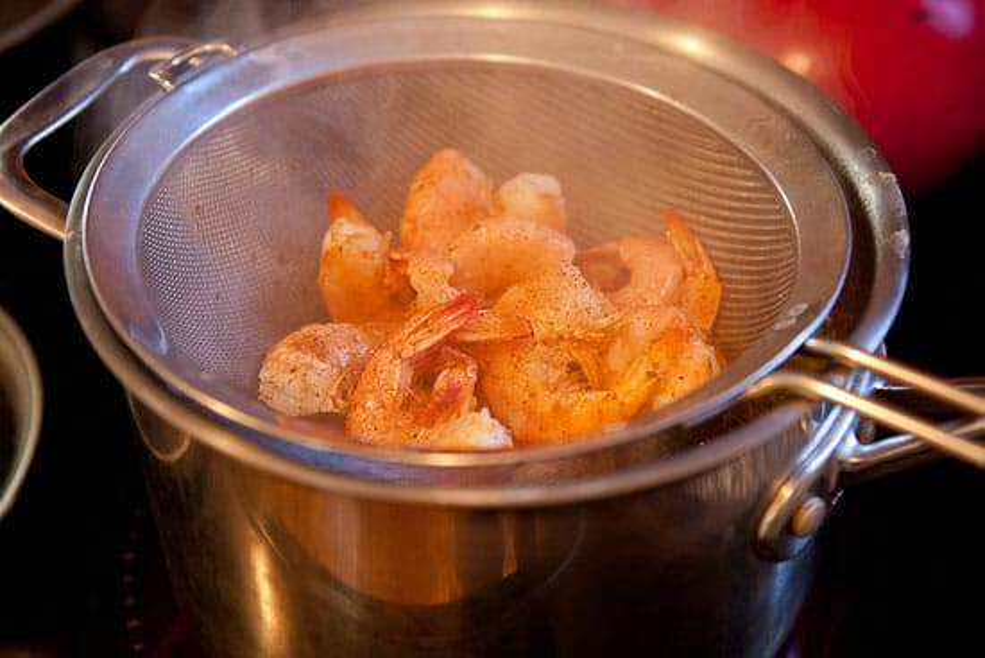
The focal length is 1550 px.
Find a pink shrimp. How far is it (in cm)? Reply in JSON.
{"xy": [423, 388], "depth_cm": 40.4}
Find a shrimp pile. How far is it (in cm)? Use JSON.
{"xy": [495, 318], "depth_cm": 40.3}
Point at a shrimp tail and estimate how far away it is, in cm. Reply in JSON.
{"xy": [693, 273], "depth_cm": 44.1}
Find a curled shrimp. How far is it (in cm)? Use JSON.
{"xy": [557, 391], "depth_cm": 39.2}
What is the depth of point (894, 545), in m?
0.48
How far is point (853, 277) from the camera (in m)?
0.39
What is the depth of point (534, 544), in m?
0.34
